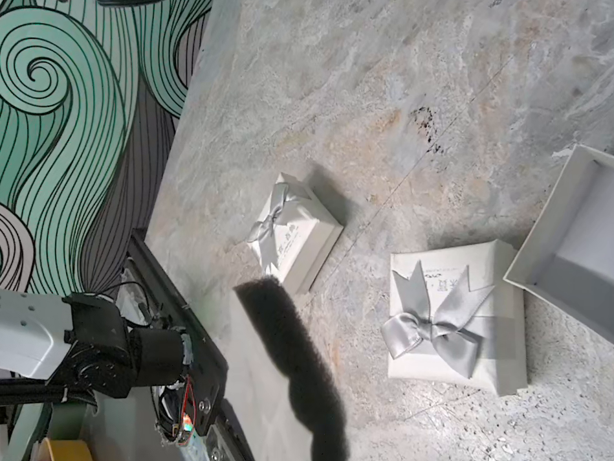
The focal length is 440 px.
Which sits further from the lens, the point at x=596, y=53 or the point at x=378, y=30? The point at x=378, y=30.
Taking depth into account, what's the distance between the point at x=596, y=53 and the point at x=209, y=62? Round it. 0.52 meters.
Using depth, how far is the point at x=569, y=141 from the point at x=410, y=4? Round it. 0.18 meters.
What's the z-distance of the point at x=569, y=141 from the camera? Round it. 0.25 meters.
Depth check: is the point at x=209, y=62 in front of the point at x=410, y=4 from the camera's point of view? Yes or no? No.
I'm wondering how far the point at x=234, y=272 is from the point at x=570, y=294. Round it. 0.34 meters.
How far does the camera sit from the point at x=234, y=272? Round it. 0.48 meters.
